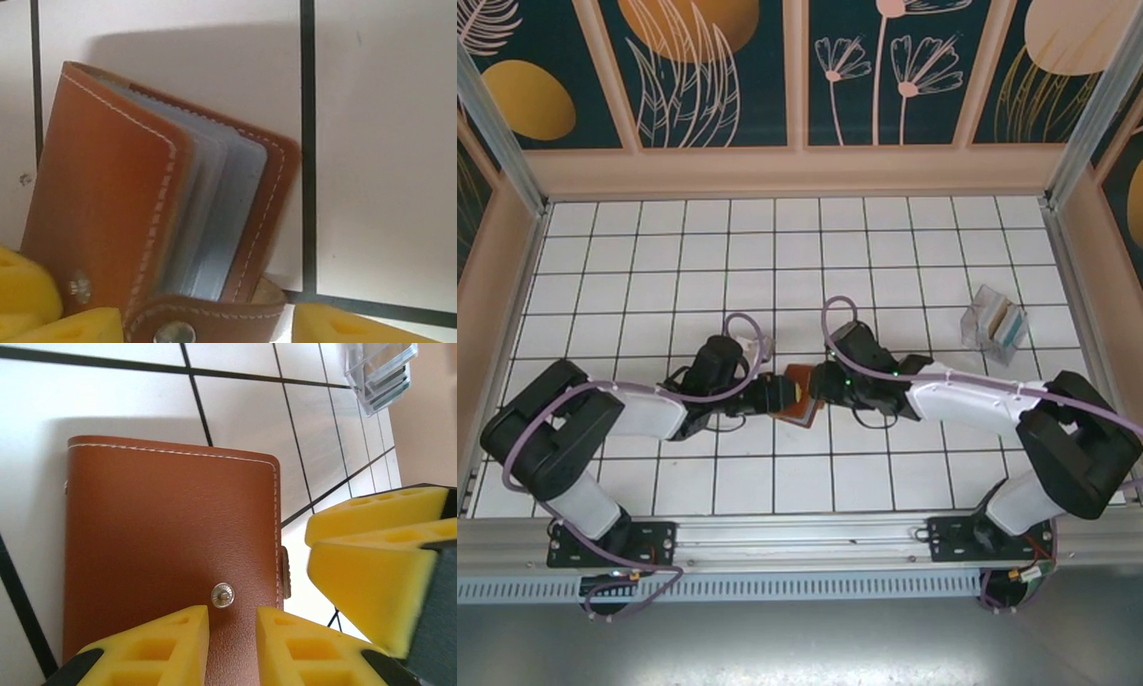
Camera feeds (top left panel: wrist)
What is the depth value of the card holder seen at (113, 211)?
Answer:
Its depth is about 0.112 meters.
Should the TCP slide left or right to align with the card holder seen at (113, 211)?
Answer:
Pretty sure it's left.
